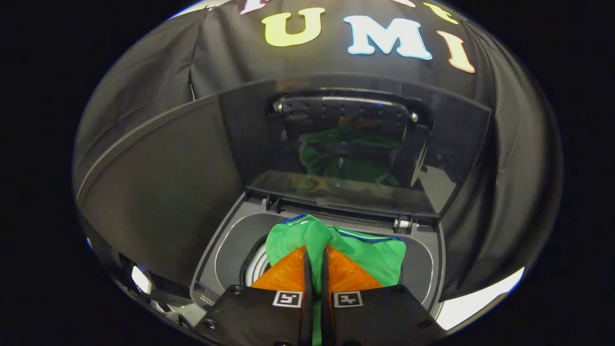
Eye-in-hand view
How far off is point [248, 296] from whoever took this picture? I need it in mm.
55
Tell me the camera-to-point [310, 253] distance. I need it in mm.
114
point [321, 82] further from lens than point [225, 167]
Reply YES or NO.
NO
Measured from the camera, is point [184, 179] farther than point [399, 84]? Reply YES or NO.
YES
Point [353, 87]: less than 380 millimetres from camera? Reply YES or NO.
YES
